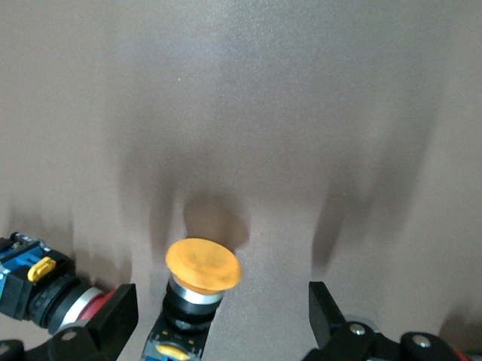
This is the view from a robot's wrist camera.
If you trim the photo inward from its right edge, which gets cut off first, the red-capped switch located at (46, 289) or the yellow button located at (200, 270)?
the yellow button
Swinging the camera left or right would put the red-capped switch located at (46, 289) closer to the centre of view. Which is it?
left
